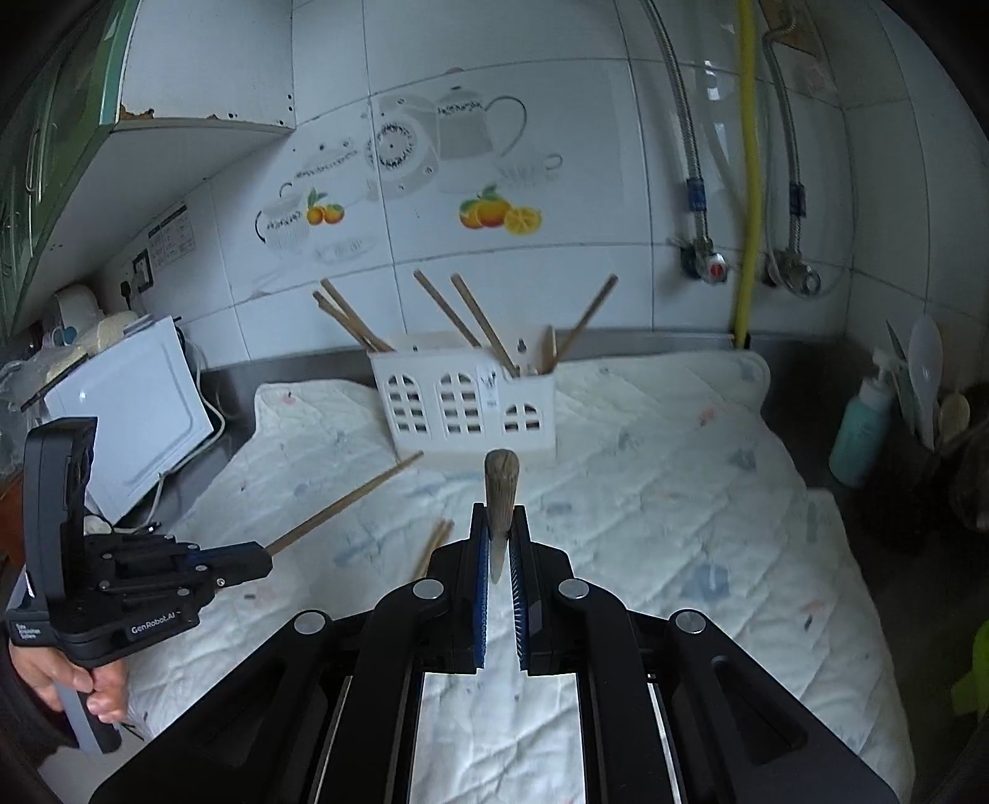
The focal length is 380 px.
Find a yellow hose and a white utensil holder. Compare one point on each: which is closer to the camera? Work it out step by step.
Yellow hose: pixel (753, 160), depth ~ 26.9 cm
White utensil holder: pixel (451, 403), depth ~ 39.0 cm
Comparison: 26.9 < 39.0
Closer: yellow hose
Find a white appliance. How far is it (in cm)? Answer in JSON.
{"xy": [166, 409], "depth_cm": 47.9}
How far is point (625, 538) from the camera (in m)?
0.31
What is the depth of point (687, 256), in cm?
38.5
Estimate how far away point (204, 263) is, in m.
0.50
